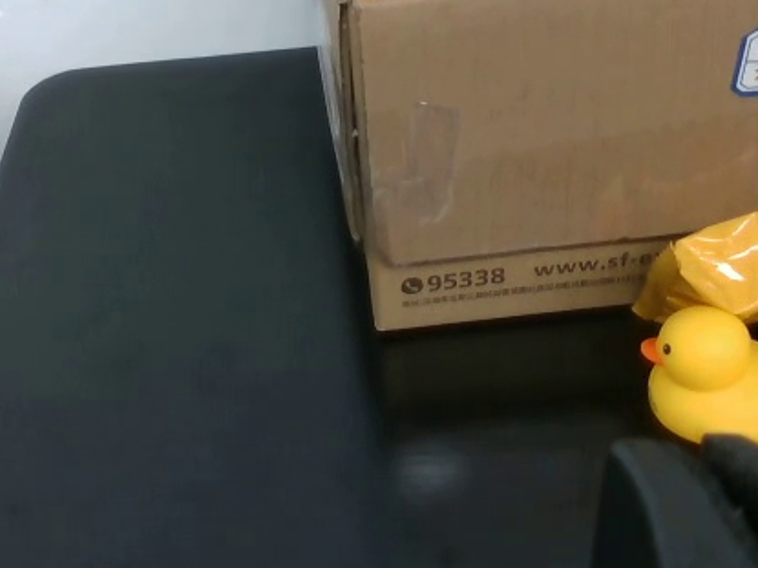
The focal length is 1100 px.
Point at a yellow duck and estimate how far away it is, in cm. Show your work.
Location: (722, 371)
Endpoints: (684, 435), (751, 339)
Span in pixels = sqrt((751 - 684)^2 + (435 - 339)^2) = 117 px
Actual span ≈ 4.0 cm
Depth = focal length * actual span / span in pixels = 1100 * 4.0 / 117 = 37.6 cm
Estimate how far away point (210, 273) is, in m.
0.485
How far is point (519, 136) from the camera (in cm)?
38.5
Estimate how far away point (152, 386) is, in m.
0.434
